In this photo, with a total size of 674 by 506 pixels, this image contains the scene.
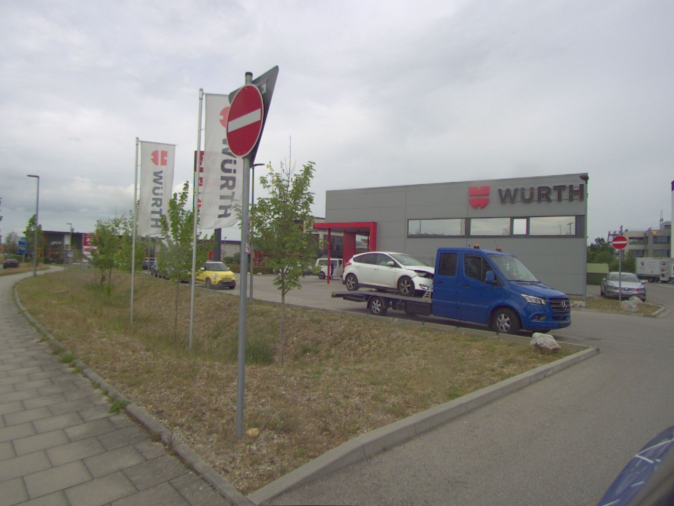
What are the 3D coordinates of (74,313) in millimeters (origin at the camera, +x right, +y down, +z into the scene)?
(-6618, 1464, 10196)

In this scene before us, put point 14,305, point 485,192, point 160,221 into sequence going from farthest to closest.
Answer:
point 485,192 → point 160,221 → point 14,305

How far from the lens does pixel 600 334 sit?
1175 centimetres

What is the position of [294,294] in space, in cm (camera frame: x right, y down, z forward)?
(-221, 209, 2172)

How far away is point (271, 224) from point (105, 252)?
880 inches

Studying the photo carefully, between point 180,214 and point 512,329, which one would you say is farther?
point 180,214

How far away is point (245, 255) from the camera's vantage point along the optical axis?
11.4 feet

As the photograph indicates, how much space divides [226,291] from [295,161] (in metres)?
14.6

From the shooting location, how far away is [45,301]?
484 inches

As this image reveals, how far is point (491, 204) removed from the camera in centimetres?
2584

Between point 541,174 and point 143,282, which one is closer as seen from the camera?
point 541,174

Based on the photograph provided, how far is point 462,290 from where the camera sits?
11859 mm

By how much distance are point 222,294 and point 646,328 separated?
1690 cm

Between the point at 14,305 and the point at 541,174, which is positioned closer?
the point at 14,305

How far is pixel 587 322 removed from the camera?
44.7ft

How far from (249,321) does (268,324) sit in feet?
4.12

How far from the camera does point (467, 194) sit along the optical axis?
2648 centimetres

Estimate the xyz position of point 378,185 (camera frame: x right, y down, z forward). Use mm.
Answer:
(2857, -4521, 29256)

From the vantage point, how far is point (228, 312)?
684 inches

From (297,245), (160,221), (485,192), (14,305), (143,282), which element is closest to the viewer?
(297,245)

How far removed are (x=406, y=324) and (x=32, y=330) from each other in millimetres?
9094

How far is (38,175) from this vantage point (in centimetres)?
2911

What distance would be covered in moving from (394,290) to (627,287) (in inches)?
623
